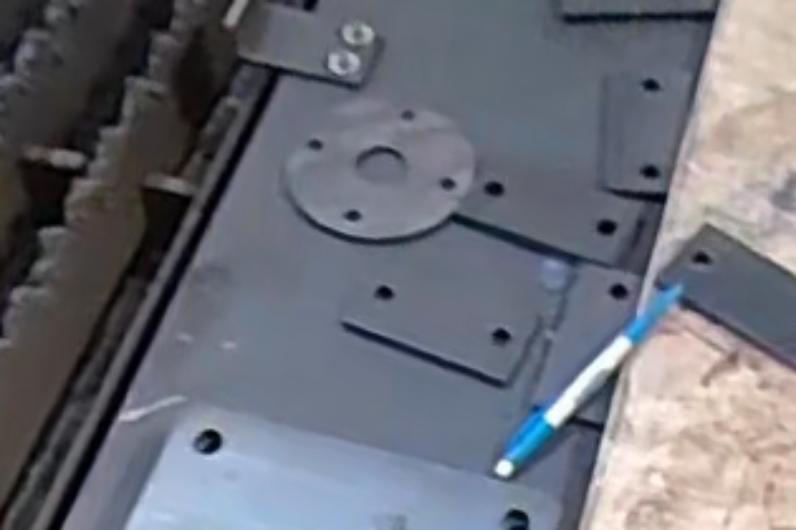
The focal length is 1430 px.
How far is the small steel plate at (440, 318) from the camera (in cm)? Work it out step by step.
Endpoints: (357, 286), (532, 353)
Physical size ≈ 10.4 cm
Size in the image = sqrt((532 - 357)^2 + (353 - 286)^2) = 187 px
Depth = focal length * physical size / size in the image = 1430 * 10.4 / 187 = 79.5 cm
